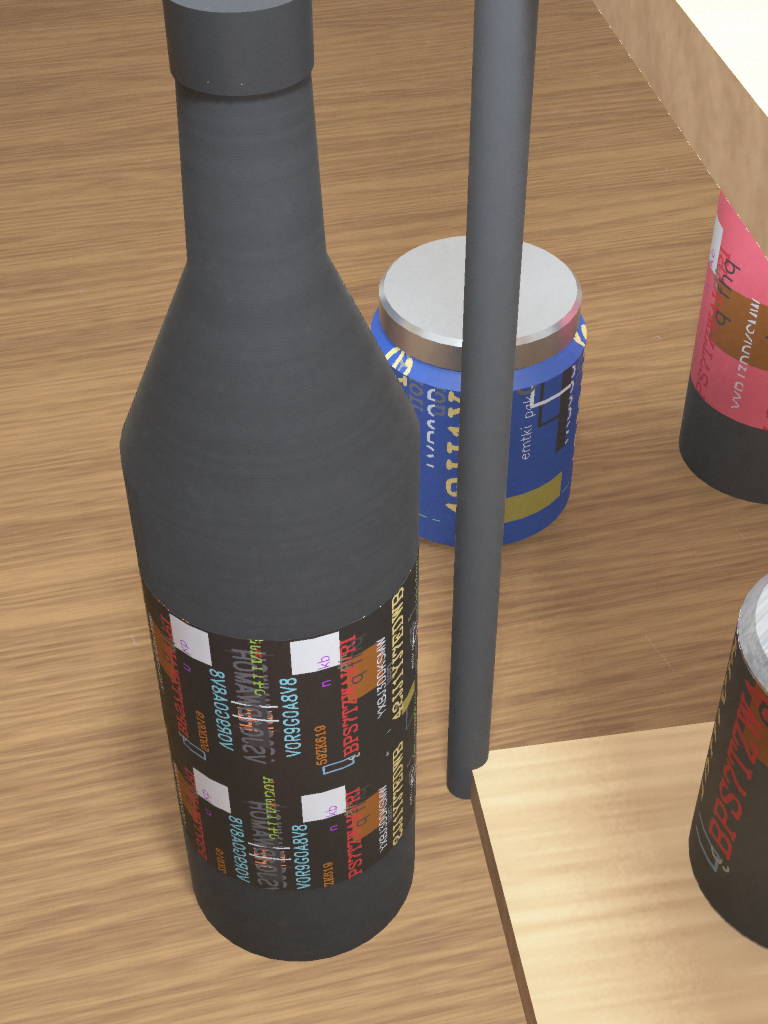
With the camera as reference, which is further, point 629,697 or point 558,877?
point 629,697

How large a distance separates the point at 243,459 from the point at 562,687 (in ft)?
0.821

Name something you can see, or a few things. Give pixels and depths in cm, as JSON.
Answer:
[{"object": "bottle", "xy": [275, 517], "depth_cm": 33.1}]

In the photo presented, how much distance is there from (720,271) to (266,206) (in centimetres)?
31.6

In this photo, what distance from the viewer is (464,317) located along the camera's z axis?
0.374 meters

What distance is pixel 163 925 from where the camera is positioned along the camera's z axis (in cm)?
46.6

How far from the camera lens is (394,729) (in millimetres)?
404

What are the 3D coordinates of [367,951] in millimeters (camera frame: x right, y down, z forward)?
(-5, 142, 459)

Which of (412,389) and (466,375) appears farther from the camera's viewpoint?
(412,389)

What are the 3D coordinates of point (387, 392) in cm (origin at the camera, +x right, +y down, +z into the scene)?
(0.1, -2.9, 34.4)

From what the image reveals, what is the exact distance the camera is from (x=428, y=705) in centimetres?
53.6

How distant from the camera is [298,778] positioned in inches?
15.50

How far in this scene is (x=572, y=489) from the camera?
62.8cm

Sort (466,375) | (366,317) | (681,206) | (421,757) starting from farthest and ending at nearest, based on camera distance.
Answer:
(681,206) > (366,317) > (421,757) > (466,375)

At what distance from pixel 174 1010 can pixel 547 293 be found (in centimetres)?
29.4

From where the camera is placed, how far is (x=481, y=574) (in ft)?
1.409

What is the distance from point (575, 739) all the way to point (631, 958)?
101mm

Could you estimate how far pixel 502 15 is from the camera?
315 millimetres
